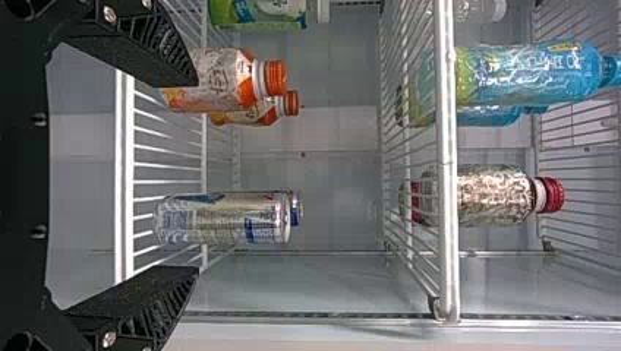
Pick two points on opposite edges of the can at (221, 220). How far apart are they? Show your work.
Real span ≈ 5.3 cm
Edge pixels: (221, 192), (221, 243)
Span in pixels = 243 − 192 = 51 px
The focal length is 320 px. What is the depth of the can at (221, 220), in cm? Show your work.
Distance from the camera = focal length × real span / span in pixels = 320 × 5.3 / 51 = 33.3 cm
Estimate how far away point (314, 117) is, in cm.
60.6
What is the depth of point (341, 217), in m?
0.601
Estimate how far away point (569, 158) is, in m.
0.559
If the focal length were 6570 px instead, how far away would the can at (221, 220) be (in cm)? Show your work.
Distance from the camera = focal length × real span / span in pixels = 6570 × 5.3 / 51 = 682.8 cm
